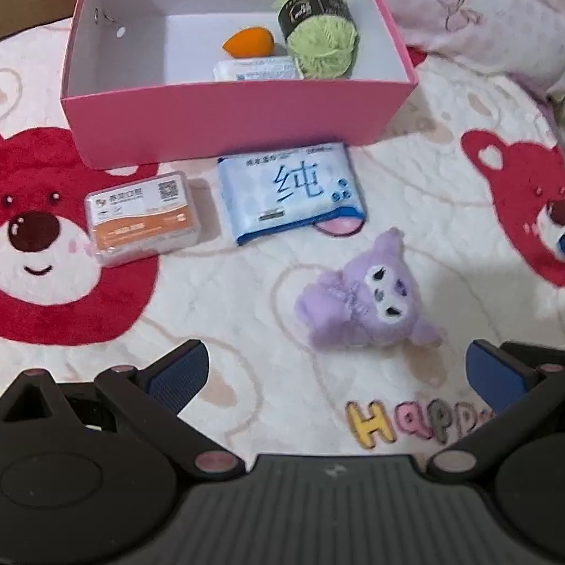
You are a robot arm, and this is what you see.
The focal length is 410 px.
how far apart the pink box located at (157,10) and the green yarn ball located at (321,44)
(in centimetres) Just the number.
19.7

The blue wet-wipe pack length, in centimetres? Just the number.
11.7

what is distance between the blue wet-wipe pack located at (284,189) and the bed cover located at (480,234)
(in centimetres) Just the number.
20.9

